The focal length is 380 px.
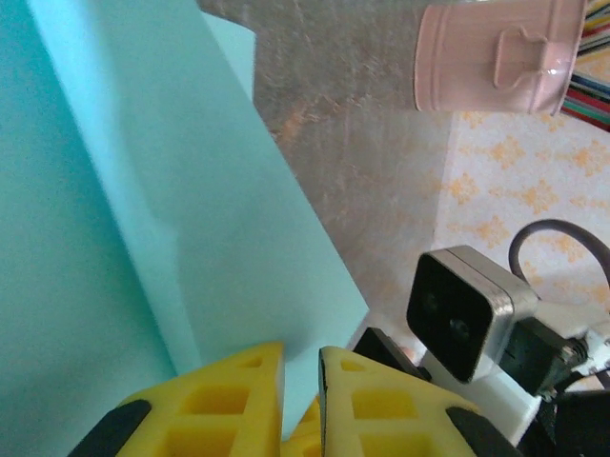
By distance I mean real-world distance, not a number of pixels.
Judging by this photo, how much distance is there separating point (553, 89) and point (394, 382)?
0.31 m

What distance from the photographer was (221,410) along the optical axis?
0.07m

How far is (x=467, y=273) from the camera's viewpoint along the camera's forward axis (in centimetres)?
14.3

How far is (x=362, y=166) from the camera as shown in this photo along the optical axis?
0.780 feet

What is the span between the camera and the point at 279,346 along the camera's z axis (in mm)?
94

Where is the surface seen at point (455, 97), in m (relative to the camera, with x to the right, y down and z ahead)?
(0.135, -0.115, 0.326)

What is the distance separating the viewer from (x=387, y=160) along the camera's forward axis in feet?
0.96

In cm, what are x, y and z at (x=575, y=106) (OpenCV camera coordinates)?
(21.3, -9.6, 28.8)

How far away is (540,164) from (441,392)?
27.44 inches

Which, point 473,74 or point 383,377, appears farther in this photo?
point 473,74

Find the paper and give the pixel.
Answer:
[190,191]

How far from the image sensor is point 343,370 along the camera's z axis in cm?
7.7

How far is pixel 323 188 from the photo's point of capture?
0.19m

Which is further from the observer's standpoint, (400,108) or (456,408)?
(400,108)

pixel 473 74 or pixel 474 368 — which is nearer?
pixel 474 368

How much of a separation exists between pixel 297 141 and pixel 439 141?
443 mm

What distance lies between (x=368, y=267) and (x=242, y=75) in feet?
0.67

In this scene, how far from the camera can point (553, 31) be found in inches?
10.62
